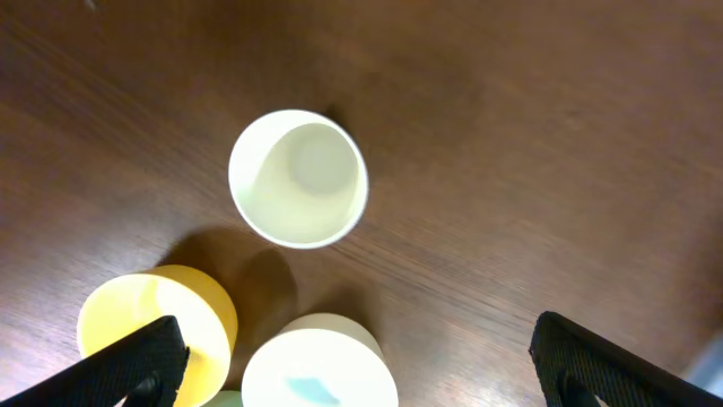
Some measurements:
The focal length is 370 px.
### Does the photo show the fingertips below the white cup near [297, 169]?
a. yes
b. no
a.

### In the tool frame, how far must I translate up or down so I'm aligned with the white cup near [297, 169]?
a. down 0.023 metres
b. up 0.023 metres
a.

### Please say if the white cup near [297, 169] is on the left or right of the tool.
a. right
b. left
b.

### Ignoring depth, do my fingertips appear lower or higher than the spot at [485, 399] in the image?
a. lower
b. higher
b.

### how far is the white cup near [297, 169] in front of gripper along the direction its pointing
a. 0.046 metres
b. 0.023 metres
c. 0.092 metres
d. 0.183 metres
d.

